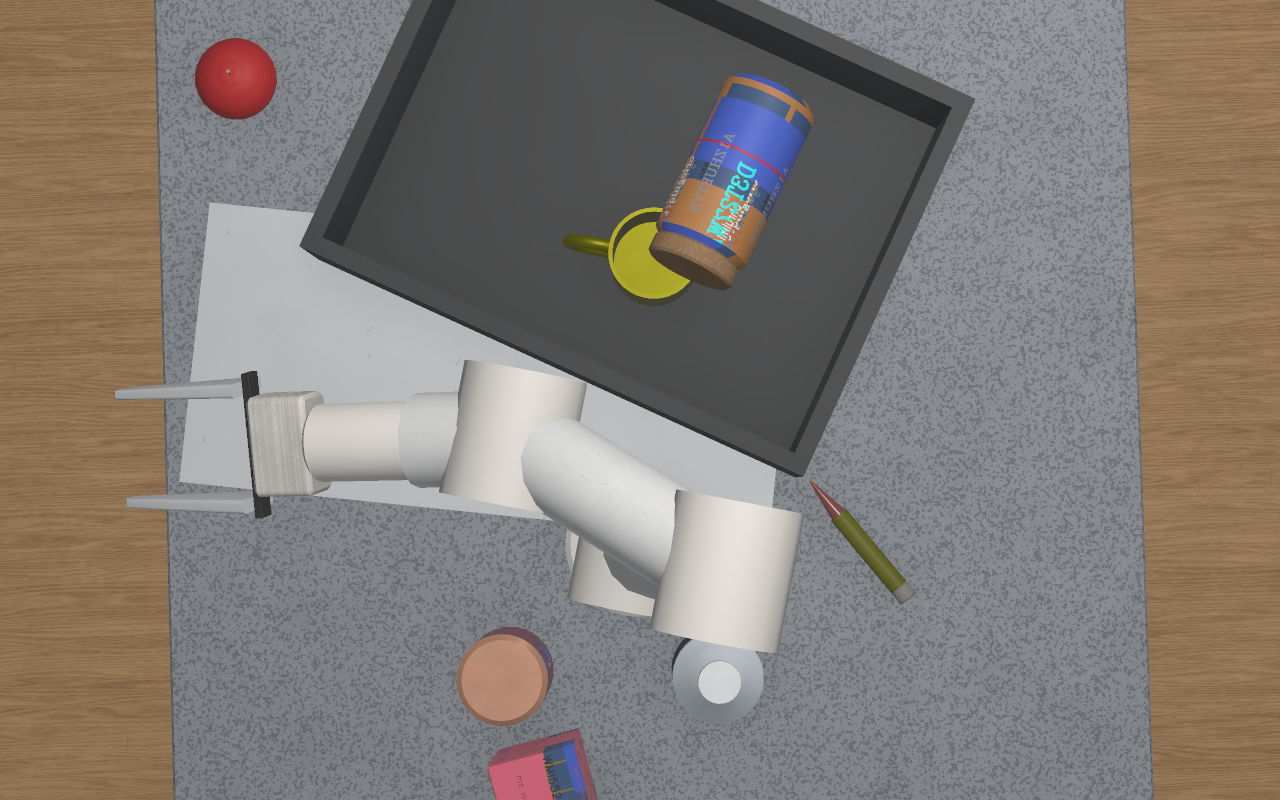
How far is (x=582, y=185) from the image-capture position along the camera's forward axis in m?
2.162

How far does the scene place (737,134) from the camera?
6.621 ft

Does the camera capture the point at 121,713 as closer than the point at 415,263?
No

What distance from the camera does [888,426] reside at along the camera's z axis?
215.9 centimetres

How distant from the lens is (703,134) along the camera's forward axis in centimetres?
203.6

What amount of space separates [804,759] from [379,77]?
1.982 ft

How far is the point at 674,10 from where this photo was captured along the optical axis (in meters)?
2.166

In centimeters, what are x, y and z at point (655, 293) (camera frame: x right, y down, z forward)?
(1.2, -8.1, 215.5)

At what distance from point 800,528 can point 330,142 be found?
57.4cm

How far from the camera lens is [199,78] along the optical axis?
6.968 ft

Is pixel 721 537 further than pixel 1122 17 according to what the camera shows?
No

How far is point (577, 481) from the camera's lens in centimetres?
182.4

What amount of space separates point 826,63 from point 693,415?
28.6 cm

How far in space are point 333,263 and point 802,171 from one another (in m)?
0.365

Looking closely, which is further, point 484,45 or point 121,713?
point 121,713

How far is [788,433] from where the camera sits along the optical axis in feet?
7.070

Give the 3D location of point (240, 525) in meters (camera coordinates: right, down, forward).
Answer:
(-0.305, 0.096, 2.159)

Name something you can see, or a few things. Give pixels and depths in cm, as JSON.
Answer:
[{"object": "bottle", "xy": [716, 680], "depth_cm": 199.3}, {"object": "jar", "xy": [731, 180], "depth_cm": 201.1}]
